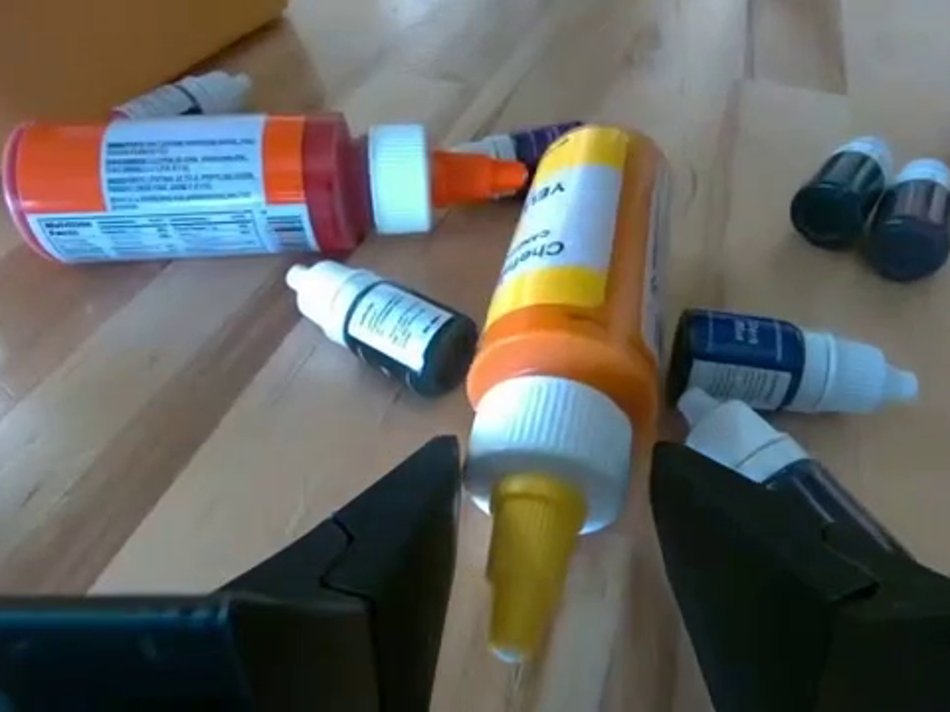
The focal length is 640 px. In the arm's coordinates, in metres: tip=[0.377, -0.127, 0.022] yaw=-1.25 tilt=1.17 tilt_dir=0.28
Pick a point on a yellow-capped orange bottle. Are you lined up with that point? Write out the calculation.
Yellow-capped orange bottle: pixel (565, 372)
Going straight down, the gripper lands at: (568, 471)
Offset right in the picture ~ -0.003 m
Offset up in the picture ~ 0.008 m
Picture right, in the arm's axes = (cos(yaw), sin(yaw)) = (cos(-1.25), sin(-1.25)) = (0.315, -0.949)
Picture up, in the arm's axes = (-sin(yaw), cos(yaw)) = (0.949, 0.315)
Move = offset right * picture right + offset up * picture up = -0.003 * (0.315, -0.949) + 0.008 * (0.949, 0.315) = (0.007, 0.005) m
Target = tip + move = (0.377, -0.127) + (0.007, 0.005) = (0.384, -0.122) m
Length of the move = sqrt(0.007**2 + 0.005**2) = 0.009 m
Lined up (within 0.02 m)? 0.009 < 0.02, so yes
